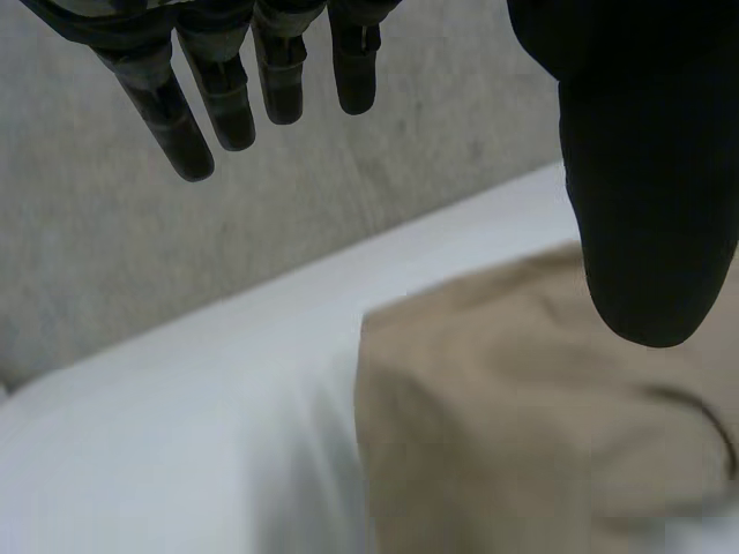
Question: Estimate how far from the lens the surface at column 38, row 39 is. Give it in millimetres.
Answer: Estimated at 543 mm.

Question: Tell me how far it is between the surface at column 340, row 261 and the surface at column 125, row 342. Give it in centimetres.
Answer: Straight line: 33.4 cm.

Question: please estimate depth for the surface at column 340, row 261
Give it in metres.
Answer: It's roughly 0.674 m from the lens.

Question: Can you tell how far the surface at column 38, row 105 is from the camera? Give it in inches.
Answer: Depth: 22.0 in.

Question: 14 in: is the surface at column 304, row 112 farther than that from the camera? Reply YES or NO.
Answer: YES

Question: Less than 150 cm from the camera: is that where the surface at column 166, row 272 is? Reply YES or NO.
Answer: YES

